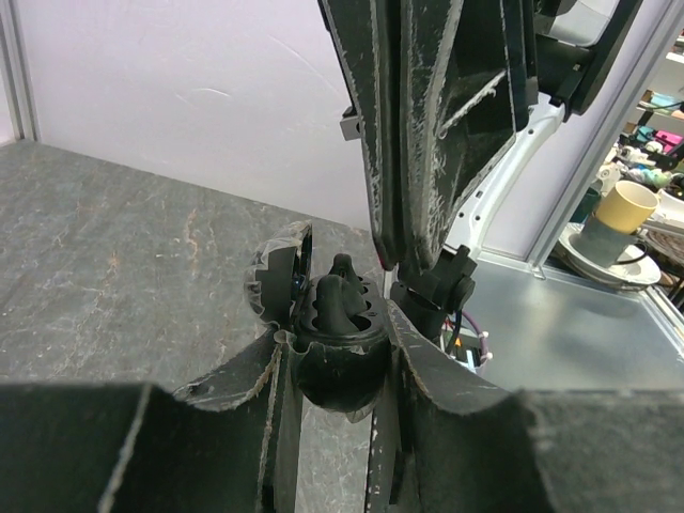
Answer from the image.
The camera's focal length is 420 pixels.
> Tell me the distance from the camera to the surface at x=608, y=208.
approximately 0.804 meters
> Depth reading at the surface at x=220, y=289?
approximately 0.559 meters
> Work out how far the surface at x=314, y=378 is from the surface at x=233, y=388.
approximately 0.028 meters
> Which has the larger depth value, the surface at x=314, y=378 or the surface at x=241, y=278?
the surface at x=241, y=278
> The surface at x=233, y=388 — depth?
approximately 0.075 meters
